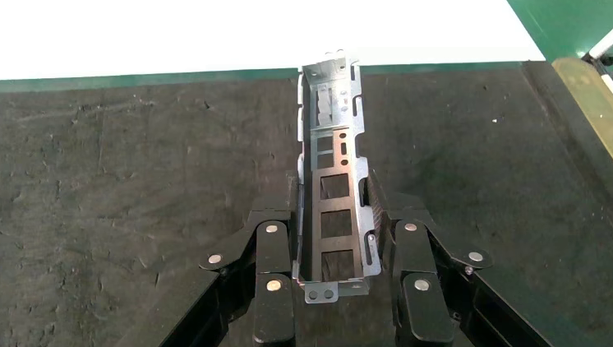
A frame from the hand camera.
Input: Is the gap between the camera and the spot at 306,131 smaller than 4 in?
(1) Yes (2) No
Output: 2
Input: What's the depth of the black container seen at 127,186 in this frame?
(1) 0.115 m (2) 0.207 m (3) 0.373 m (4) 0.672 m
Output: 2
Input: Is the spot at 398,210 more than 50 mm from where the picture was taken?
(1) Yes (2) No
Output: 1
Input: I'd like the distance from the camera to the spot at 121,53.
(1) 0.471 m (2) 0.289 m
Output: 2
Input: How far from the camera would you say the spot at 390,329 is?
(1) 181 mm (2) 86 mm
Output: 1
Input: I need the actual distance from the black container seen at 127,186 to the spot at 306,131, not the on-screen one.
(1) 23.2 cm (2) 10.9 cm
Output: 2
